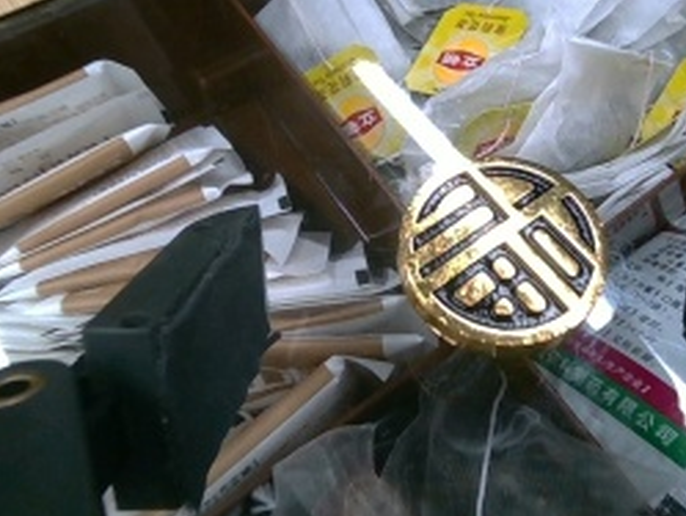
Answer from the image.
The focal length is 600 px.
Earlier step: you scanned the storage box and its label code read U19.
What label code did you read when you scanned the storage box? The label code on the storage box was U19.
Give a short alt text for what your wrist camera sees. Gold knob above sorted tea bags and paper packets
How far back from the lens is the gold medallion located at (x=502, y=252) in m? 0.094 m.
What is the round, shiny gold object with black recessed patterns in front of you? It looks like a decorative knob or medallion.
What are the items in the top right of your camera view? They are tea bags with yellow tags.
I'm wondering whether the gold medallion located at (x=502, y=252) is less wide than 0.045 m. Yep.
